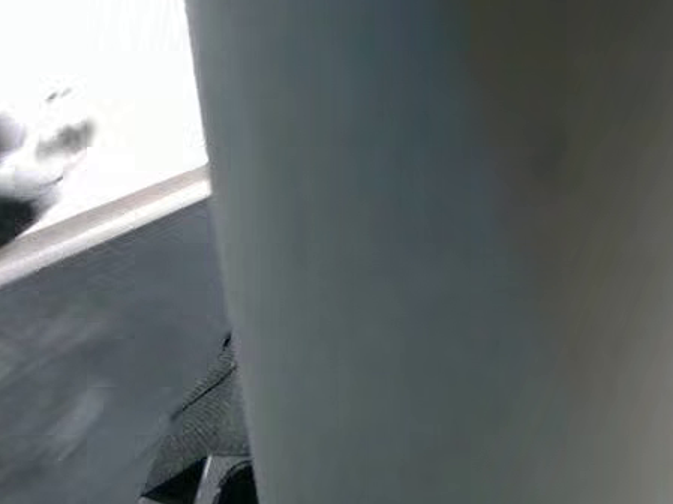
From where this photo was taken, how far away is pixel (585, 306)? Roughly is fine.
4 centimetres.

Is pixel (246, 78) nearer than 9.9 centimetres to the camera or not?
Yes.

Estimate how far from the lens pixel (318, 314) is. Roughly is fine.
5 centimetres.

